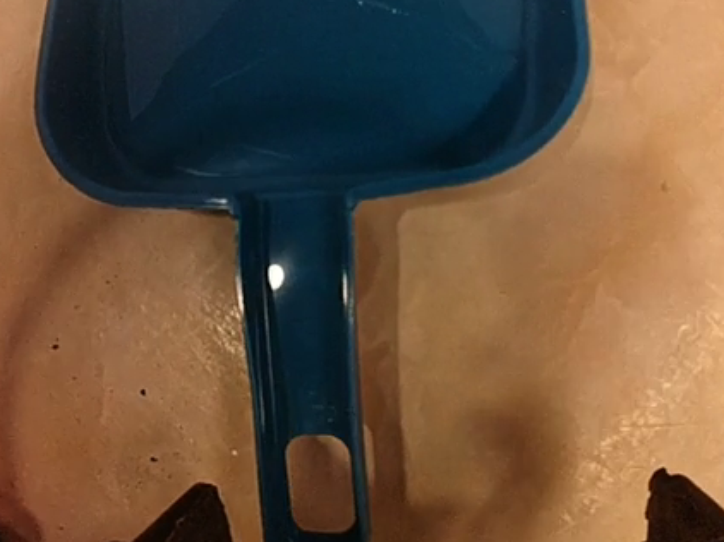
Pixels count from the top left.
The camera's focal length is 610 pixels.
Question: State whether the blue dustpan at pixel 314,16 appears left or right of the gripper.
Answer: left

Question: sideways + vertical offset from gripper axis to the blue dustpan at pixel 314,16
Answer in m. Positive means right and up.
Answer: [-0.028, 0.070]

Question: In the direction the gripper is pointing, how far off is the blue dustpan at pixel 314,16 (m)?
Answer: 0.075

